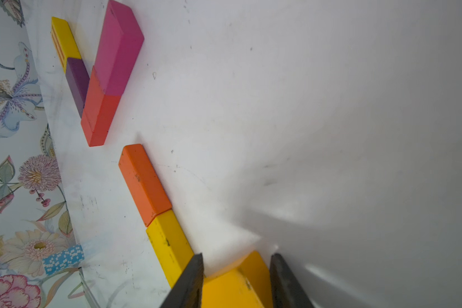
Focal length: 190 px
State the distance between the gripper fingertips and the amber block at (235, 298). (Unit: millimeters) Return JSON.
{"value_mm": 16}
